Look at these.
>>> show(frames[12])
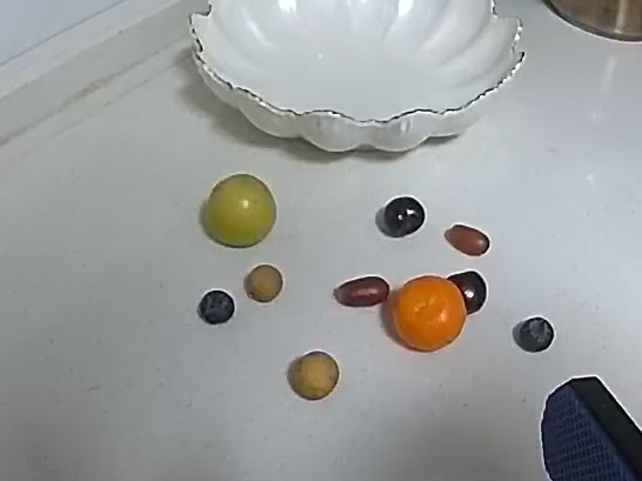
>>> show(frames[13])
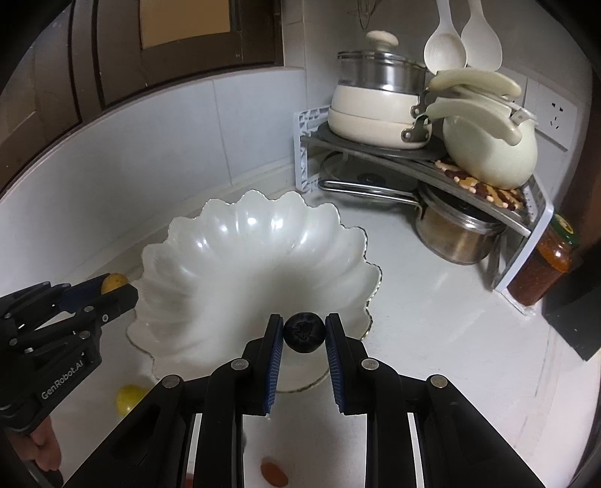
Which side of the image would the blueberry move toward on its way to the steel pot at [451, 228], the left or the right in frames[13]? right
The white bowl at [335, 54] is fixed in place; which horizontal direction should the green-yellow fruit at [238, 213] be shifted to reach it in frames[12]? right
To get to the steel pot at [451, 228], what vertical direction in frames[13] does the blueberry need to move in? up
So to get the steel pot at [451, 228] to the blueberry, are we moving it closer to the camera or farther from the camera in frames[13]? closer
